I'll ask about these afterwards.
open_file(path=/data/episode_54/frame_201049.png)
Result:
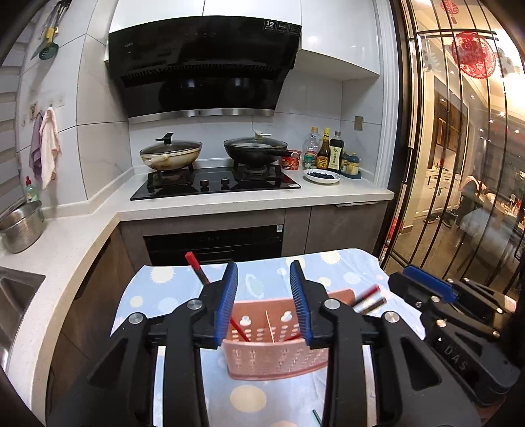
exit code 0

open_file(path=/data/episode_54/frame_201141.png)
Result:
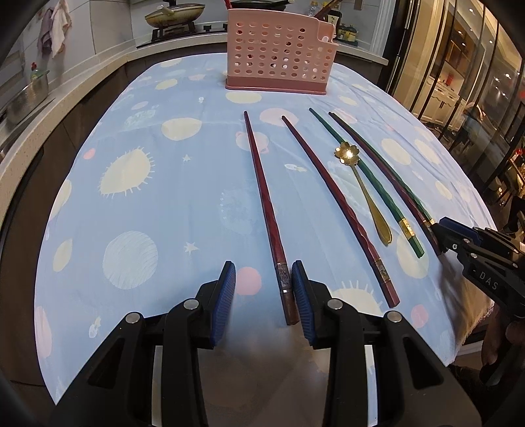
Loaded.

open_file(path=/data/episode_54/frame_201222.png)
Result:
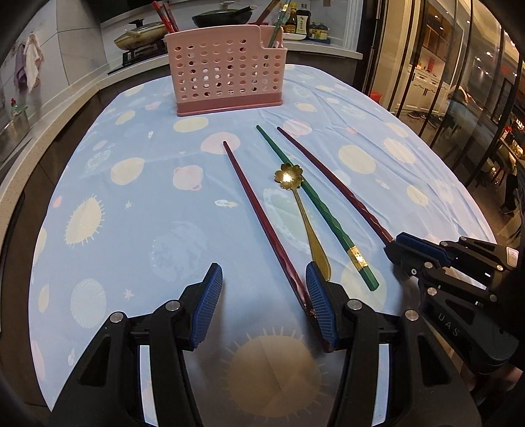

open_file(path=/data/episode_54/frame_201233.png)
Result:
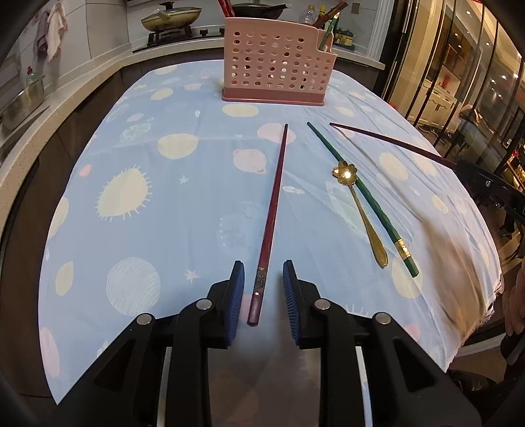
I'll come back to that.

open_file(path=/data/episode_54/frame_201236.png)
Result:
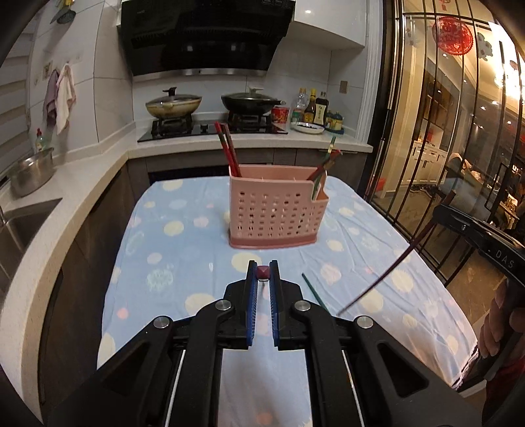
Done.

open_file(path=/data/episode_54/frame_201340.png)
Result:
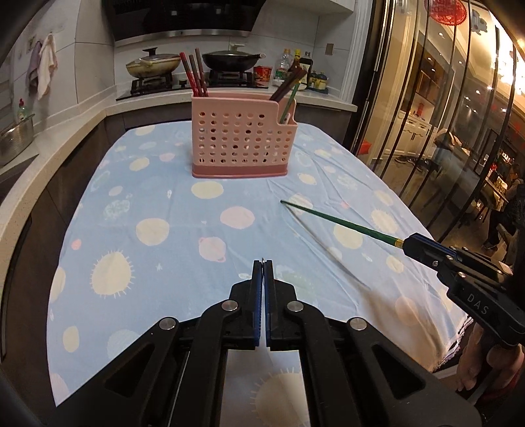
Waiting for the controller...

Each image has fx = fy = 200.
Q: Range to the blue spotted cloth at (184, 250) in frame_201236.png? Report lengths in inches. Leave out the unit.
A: 14.3
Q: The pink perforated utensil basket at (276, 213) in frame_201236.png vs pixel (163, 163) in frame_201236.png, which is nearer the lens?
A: pink perforated utensil basket at (276, 213) in frame_201236.png
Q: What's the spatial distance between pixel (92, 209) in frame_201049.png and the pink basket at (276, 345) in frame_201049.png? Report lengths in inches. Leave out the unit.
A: 32.6
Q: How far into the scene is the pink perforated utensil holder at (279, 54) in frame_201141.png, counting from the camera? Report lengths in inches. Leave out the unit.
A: 9.7
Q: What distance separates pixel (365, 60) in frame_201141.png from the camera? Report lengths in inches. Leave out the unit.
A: 29.6
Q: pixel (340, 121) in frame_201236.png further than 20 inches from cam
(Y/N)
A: Y
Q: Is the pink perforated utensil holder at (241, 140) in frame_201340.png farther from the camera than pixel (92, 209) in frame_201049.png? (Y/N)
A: N
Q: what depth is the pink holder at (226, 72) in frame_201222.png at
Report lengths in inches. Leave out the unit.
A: 9.7
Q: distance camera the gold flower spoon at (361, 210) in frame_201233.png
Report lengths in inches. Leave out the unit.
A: 7.2
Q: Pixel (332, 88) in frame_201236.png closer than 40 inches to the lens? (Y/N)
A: N
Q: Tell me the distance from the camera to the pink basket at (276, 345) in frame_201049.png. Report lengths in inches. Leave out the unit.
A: 7.3
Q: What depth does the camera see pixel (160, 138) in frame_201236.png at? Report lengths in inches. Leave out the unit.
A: 31.8
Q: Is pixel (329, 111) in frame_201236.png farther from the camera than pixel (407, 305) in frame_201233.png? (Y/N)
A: Y
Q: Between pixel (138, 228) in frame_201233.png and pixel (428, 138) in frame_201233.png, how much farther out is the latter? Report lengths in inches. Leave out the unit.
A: 78.4
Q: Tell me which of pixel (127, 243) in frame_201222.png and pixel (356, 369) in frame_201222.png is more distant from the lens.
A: pixel (127, 243) in frame_201222.png
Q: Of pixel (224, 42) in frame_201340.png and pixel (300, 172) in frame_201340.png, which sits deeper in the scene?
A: pixel (224, 42) in frame_201340.png
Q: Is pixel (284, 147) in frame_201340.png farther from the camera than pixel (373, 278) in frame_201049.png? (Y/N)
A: N
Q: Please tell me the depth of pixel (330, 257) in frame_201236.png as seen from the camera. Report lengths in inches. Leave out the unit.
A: 15.2
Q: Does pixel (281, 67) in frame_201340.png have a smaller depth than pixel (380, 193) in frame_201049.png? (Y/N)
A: N
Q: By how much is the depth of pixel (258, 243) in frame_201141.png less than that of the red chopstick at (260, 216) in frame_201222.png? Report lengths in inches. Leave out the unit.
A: 1.3
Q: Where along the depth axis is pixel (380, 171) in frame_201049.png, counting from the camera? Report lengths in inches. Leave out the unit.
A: 39.5
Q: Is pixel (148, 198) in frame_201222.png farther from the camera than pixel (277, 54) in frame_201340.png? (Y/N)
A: N
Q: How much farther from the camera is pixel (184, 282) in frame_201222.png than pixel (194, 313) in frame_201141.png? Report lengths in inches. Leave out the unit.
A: 2.5
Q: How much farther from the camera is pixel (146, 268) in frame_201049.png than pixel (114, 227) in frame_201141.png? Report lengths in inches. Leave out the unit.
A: 12.2
